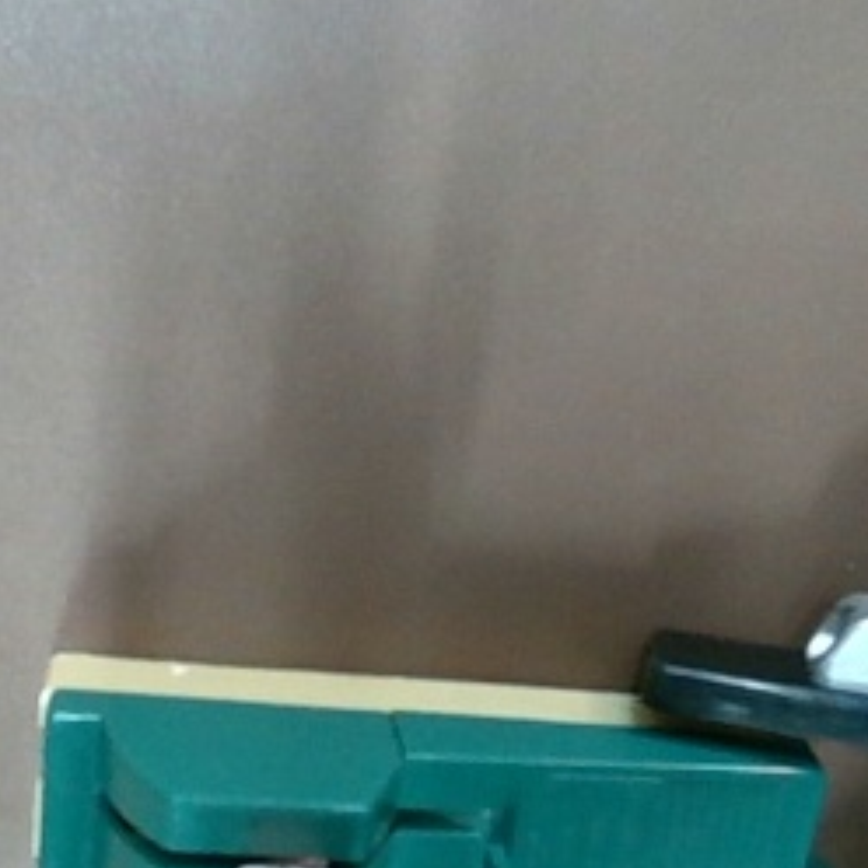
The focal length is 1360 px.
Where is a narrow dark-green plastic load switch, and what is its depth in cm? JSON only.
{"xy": [537, 848], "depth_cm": 20.3}
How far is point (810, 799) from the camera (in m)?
0.207
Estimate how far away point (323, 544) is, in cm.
21.9
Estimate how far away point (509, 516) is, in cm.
22.1
